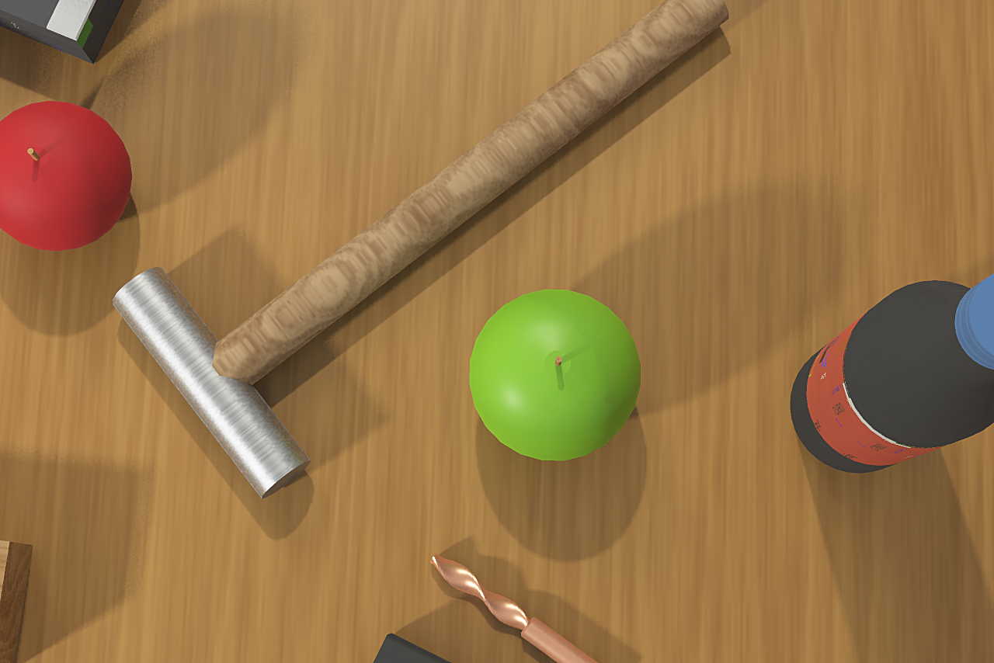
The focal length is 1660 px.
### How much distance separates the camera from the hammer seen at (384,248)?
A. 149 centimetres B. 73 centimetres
B.

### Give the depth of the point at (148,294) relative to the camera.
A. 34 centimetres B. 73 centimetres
B.

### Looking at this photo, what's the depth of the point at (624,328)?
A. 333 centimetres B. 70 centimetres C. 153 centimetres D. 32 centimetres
B.

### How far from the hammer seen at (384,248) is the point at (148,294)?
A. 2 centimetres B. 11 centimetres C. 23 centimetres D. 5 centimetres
B.

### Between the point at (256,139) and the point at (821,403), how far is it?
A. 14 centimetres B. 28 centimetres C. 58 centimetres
B.

